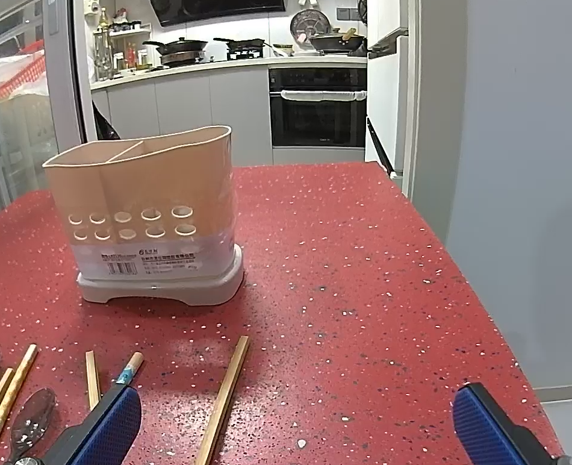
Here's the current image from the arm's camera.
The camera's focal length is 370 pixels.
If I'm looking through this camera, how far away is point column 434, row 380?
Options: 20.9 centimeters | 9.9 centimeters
20.9 centimeters

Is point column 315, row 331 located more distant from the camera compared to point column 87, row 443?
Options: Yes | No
Yes

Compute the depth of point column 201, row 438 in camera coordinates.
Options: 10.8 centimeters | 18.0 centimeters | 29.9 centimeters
18.0 centimeters

